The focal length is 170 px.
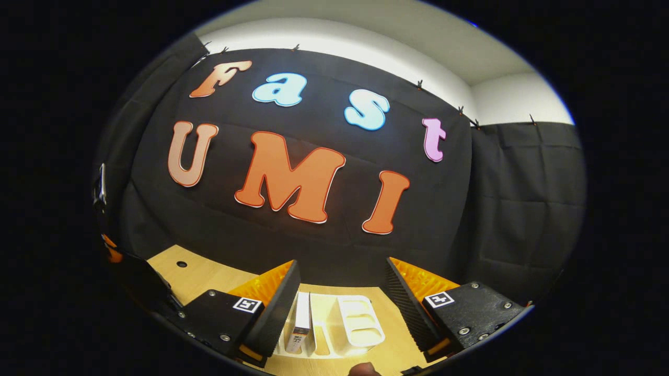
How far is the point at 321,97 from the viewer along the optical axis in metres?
0.584

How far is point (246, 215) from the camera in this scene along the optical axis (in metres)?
0.580

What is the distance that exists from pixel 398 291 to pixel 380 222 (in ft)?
2.005

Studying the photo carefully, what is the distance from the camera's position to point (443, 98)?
2.395 ft

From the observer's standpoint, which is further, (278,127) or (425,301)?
(278,127)

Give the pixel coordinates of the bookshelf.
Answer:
(355, 324)

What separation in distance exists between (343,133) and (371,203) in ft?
1.085

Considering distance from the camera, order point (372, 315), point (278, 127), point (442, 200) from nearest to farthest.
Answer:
point (372, 315), point (278, 127), point (442, 200)

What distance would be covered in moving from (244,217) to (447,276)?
1.284 metres

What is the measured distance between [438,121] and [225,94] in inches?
41.52

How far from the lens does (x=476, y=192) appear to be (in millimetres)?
764

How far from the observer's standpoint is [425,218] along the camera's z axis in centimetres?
73.9

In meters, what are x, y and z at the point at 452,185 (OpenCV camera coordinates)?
(0.638, -0.043, 0.759)

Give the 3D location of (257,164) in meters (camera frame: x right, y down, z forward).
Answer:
(-0.283, -0.117, 0.556)

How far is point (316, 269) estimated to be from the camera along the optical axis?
26.82 inches

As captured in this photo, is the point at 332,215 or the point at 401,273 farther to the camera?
the point at 332,215

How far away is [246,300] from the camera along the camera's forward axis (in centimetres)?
6.5

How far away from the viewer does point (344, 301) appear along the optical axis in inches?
15.66
